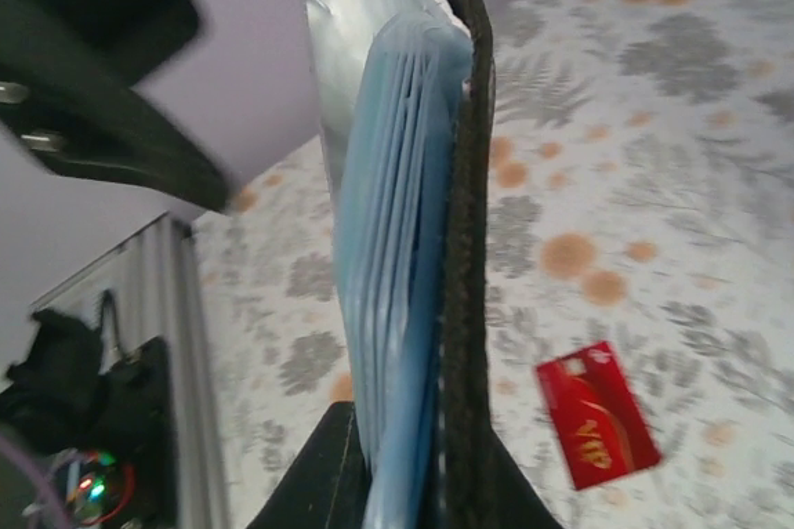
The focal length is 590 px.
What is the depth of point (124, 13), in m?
0.18
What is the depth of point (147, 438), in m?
0.50
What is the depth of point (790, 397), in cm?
32.4
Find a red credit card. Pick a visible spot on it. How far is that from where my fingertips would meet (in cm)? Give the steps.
Where the fingertips would meet: pixel (410, 431), depth ≈ 9.5 cm
Red credit card: pixel (605, 439), depth ≈ 35.5 cm
Forward = object depth - fingertip depth = 35.5 - 9.5 = 26.0 cm
Right of the fingertips ≈ 12.2 cm
Down from the fingertips ≈ 9.8 cm
Total distance = √(forward² + right² + down²) = √(26.0² + 12.2² + 9.8²) = 30.3 cm
